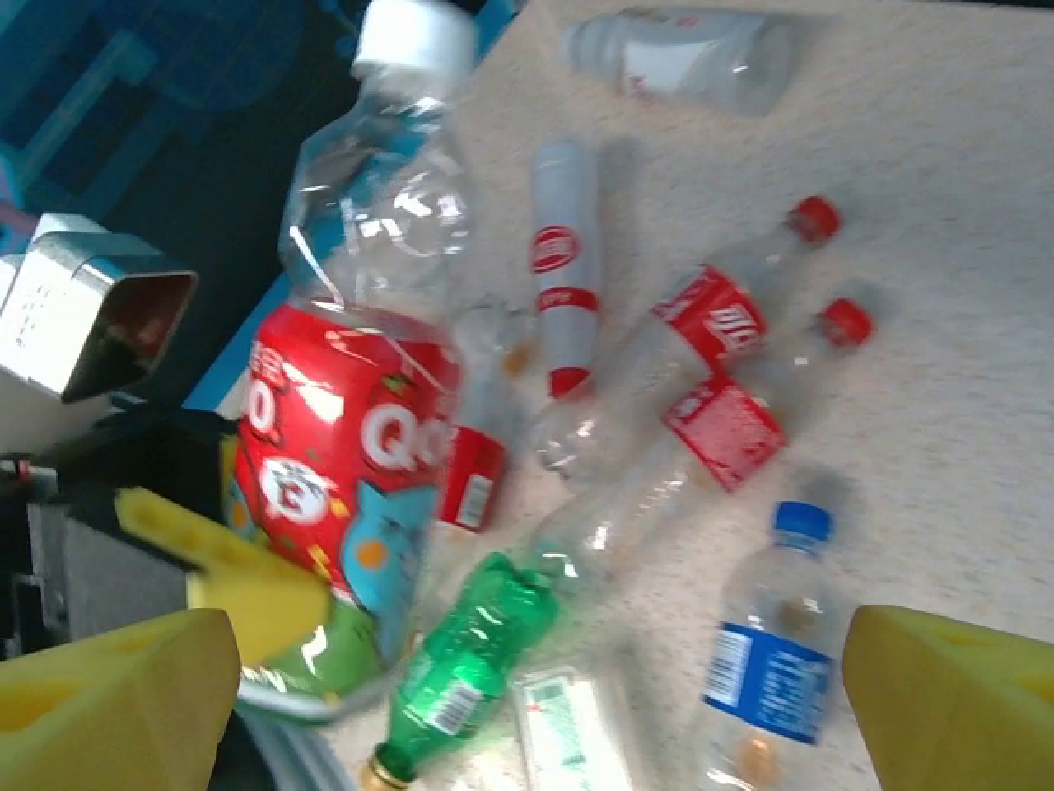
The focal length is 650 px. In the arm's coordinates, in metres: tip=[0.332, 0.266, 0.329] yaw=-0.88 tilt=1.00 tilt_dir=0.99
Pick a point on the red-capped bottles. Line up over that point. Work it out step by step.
Red-capped bottles: pixel (713, 317)
Where the gripper would land: (769, 702)
Error right in the picture ≈ 0.004 m
Error up in the picture ≈ 0.209 m
Picture right, in the arm's axes = (cos(yaw), sin(yaw)) = (cos(-0.88), sin(-0.88)) = (0.637, -0.771)
Picture up, in the arm's axes = (-sin(yaw), cos(yaw)) = (0.771, 0.637)
Move = error right × picture right + error up × picture up = 0.004 × (0.637, -0.771) + 0.209 × (0.771, 0.637) = (0.164, 0.130) m
Goal = tip + move = (0.332, 0.266) + (0.164, 0.130) = (0.496, 0.396) m
Distance to move = √(0.164² + 0.130²) = 0.209 m
Lined up already (within 0.02 m)? 0.209 ≥ 0.02, so no
